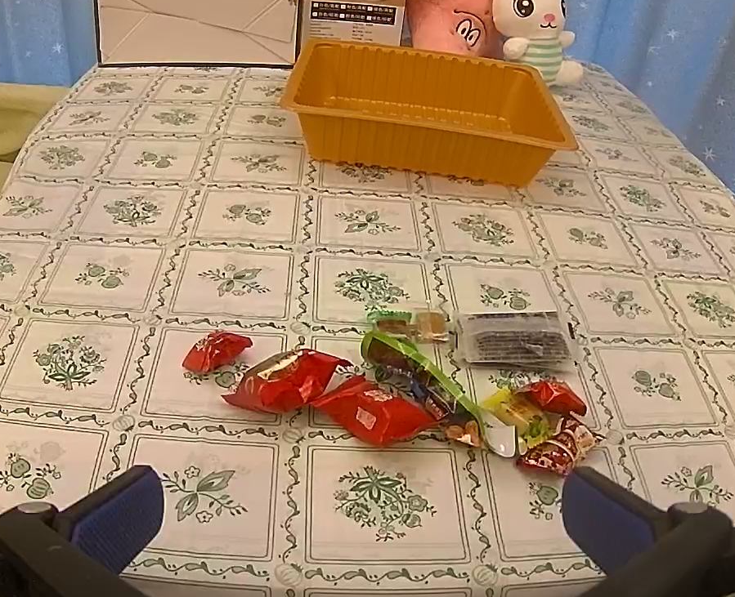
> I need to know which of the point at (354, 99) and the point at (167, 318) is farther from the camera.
The point at (354, 99) lies farther out.
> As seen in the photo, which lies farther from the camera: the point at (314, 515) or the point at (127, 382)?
The point at (127, 382).
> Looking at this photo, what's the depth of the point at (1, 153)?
Maybe 118.1 cm.
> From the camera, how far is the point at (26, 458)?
That's 31.0 cm.
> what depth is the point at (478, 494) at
Roughly 33.1 cm from the viewpoint.
